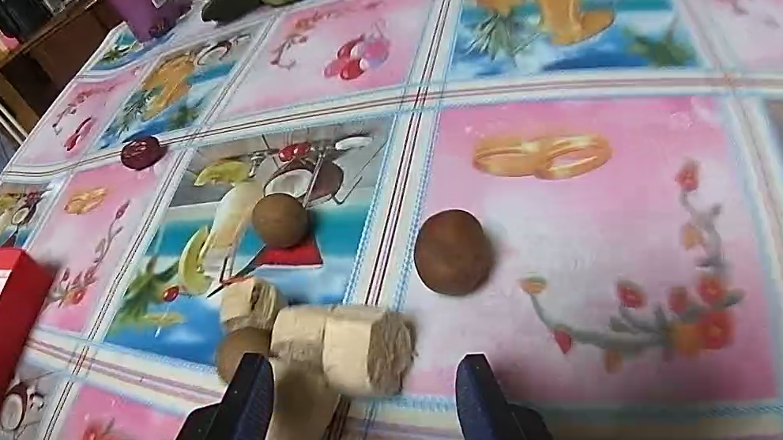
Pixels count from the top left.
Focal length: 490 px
I'd like to know the width of the dark fruit @ (450, 248). Roughly is fine. Use a full sentence.
The span of the dark fruit @ (450, 248) from edge to edge is 1in.

How far is the dark fruit @ (450, 248) from me, looking through this camera? Roughly is fine. Use a full sentence.
The image puts the dark fruit @ (450, 248) at a depth of 6in.

Depth reading at the beige cut chunk @ (367, 351)? Roughly is fine. Use a full sentence.
The beige cut chunk @ (367, 351) has a depth from the camera of 5in.

